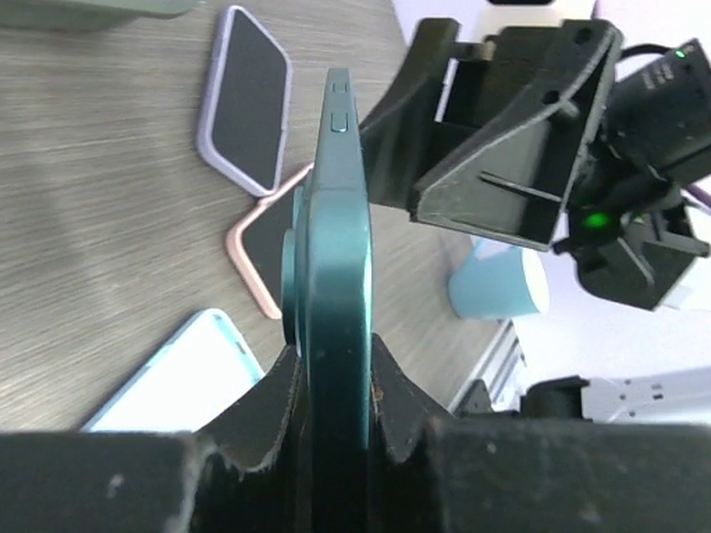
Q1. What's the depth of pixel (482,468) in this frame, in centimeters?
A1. 3.2 cm.

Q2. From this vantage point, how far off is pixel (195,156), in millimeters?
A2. 374 mm.

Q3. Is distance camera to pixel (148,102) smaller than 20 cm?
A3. No.

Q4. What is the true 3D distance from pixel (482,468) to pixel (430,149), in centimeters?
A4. 26.4 cm.

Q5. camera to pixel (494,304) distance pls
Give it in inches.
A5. 26.1 in.

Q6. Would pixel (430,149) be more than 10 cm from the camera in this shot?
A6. Yes.

